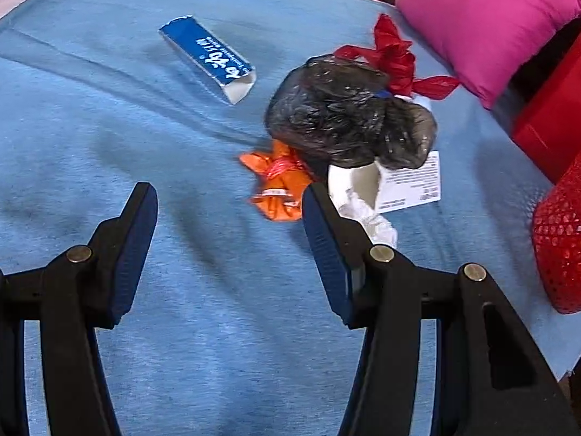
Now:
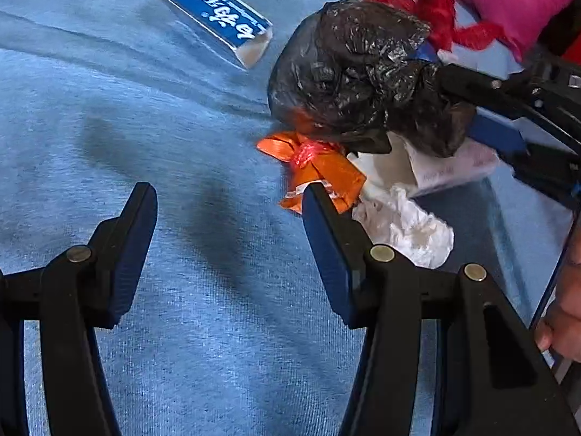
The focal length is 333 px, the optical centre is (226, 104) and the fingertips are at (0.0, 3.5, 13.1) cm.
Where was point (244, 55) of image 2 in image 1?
[231, 93]
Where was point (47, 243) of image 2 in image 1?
[61, 221]
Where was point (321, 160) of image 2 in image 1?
[287, 174]
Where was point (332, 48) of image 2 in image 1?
[318, 89]
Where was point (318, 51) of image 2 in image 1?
[306, 91]
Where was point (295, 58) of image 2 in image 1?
[287, 95]
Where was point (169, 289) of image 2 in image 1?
[167, 287]
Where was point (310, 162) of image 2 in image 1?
[279, 175]
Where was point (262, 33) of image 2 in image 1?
[246, 75]
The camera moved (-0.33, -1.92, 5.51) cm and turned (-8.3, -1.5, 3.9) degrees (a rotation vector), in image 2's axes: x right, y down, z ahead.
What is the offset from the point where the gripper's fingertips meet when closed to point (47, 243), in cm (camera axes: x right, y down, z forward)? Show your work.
In image 1: (61, 221)
Lens distortion: large, but it has little effect on this depth
Without the rotation = (61, 221) rotated by (8.3, 1.5, -3.9) degrees = (84, 178)
Disparity in y = 178 − 243 = -65 px
Pixels from centre = 178 − 104 = 74 px
Depth = (focal length × move down − pixels from centre × move ahead) ÷ disparity = (333 × (-1.92) − 74 × 5.51) ÷ (-65) = (-639.36 − 407.74) ÷ (-65) = -1047.1 ÷ (-65) = 16.1 cm
Right of the camera ≈ -10.4 cm
Down from the camera ≈ 8.1 cm
From the fingertips = (right, down, depth) − fingertips = (-10.4, 8.1, 16.1) − (0.0, 3.5, 13.1) = (-10.4, 4.6, 3.0) cm
Between the fingers? no
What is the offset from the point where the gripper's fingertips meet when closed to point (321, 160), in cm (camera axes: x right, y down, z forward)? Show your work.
In image 1: (287, 174)
Lens distortion: small
Without the rotation = (287, 174) rotated by (8.3, 1.5, -3.9) degrees = (298, 121)
Disparity in y = 121 − 160 = -39 px
Pixels from centre = 121 − 104 = 17 px
Depth = (focal length × move down − pixels from centre × move ahead) ÷ disparity = (333 × (-1.92) − 17 × 5.51) ÷ (-39) = (-639.36 − 93.67) ÷ (-39) = -733.03 ÷ (-39) = 18.8 cm
Right of the camera ≈ 5.6 cm
Down from the camera ≈ 3.3 cm
From the fingertips = (right, down, depth) − fingertips = (5.6, 3.3, 18.8) − (0.0, 3.5, 13.1) = (5.6, -0.2, 5.7) cm
Between the fingers? no
